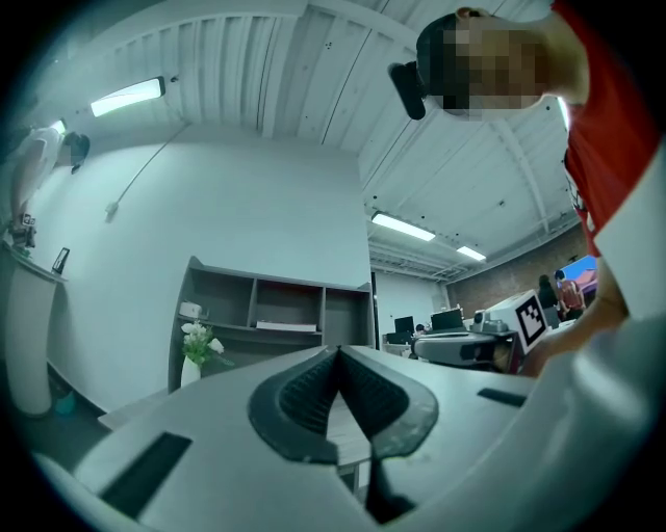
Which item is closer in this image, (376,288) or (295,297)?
(295,297)

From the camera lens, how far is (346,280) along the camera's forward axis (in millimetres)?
936

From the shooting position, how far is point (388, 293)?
4.07m

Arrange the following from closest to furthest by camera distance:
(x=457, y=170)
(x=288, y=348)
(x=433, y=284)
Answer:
(x=288, y=348) < (x=457, y=170) < (x=433, y=284)

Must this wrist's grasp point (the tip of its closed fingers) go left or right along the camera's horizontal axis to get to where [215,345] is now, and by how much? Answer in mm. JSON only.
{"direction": "left", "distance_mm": 426}

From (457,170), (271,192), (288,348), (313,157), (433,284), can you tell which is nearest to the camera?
(288,348)

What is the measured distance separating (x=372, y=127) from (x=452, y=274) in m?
4.94

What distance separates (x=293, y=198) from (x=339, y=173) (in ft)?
1.95

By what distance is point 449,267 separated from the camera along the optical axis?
149.94 inches

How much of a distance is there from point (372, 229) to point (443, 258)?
2387 mm

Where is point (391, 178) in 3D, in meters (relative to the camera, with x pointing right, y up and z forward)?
(0.755, 1.153, 1.836)

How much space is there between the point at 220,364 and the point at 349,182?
1533 millimetres

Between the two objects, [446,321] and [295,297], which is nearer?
[295,297]

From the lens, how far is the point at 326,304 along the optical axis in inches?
32.33

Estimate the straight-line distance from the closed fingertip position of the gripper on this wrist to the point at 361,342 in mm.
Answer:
788

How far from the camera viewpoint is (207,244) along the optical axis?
737mm

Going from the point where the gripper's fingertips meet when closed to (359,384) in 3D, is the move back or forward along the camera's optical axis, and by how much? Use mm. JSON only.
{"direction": "back", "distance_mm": 29}

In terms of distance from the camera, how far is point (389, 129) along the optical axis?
1272mm

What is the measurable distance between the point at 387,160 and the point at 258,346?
2.15 meters

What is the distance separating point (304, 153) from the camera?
1296 millimetres

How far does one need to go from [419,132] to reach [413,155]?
11.61 inches

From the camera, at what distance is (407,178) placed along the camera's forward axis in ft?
5.91

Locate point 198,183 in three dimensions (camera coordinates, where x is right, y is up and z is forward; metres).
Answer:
(-0.969, 0.589, 0.833)

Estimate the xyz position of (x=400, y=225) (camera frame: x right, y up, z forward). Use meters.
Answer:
(0.921, 0.558, 2.063)

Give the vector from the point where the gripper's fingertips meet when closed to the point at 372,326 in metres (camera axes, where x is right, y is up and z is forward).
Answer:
(0.181, -0.253, 0.634)

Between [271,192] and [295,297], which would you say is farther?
[271,192]

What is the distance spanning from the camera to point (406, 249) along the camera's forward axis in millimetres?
3345
